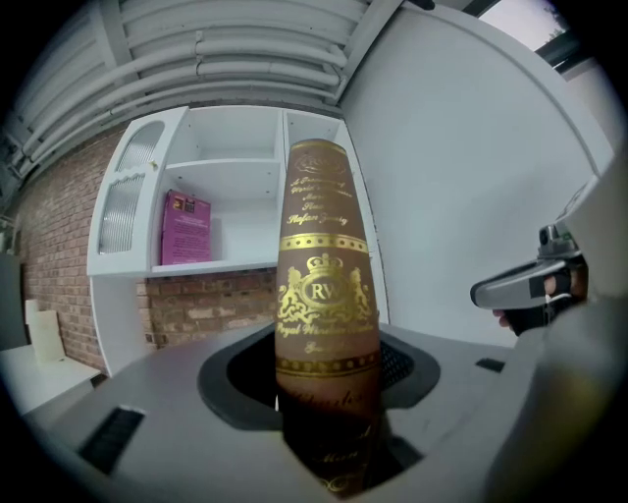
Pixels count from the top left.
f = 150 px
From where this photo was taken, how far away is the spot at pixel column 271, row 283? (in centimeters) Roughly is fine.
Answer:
65 centimeters, roughly.
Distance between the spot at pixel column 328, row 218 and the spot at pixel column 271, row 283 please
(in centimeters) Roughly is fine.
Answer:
I get 63 centimeters.
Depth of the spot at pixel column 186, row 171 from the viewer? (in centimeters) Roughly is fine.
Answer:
Its depth is about 35 centimeters.
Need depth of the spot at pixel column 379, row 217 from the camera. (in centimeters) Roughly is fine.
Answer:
About 88 centimeters.
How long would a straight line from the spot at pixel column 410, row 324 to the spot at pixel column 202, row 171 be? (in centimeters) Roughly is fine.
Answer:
Roughly 116 centimeters in a straight line.
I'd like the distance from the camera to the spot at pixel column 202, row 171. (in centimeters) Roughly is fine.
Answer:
The depth is 38 centimeters.
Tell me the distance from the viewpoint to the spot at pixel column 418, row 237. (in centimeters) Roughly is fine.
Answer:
Roughly 64 centimeters.
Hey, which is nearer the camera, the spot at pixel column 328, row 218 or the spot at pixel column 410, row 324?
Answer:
The spot at pixel column 328, row 218 is closer to the camera.
